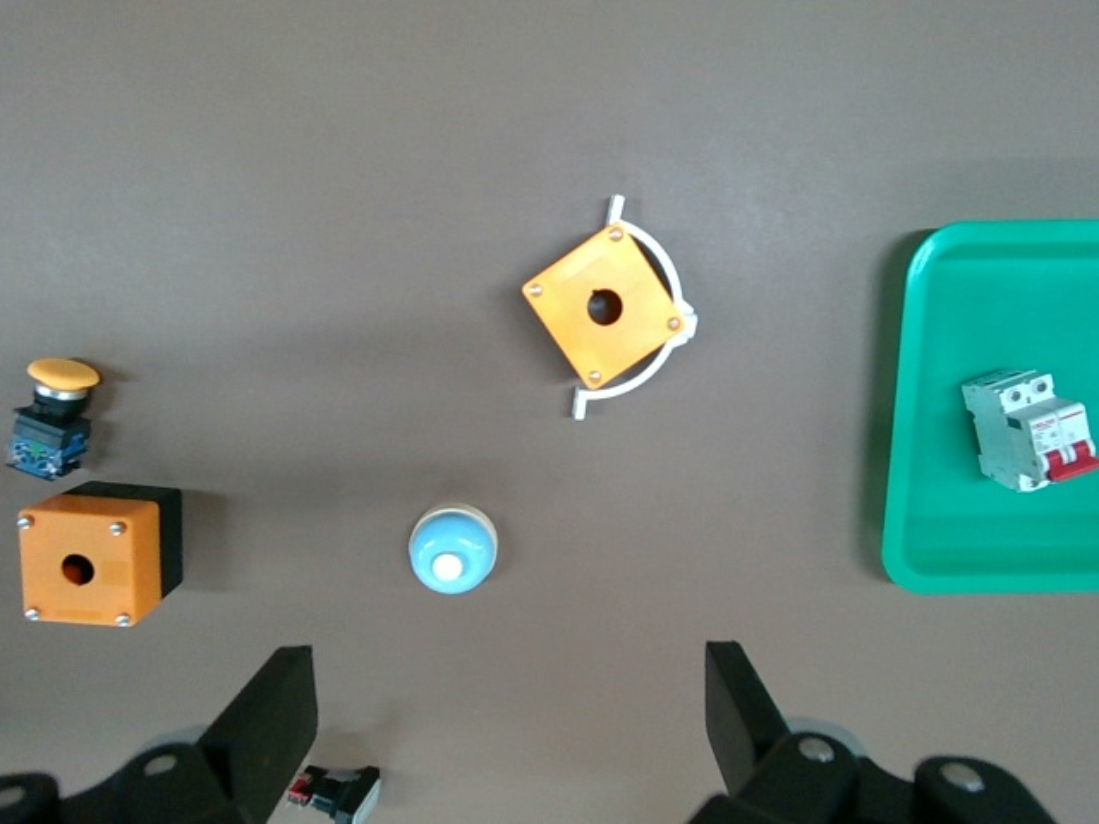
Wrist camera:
- width of the blue dome seen at (455, 546): 6.3 cm
- the blue dome seen at (455, 546) ↔ the circuit breaker seen at (1029, 431) distance: 38.4 cm
- the green tray seen at (936, 550) to the orange box seen at (601, 309) straight line: 32.2 cm
- the green tray seen at (936, 550) z distance from camera: 50.0 cm
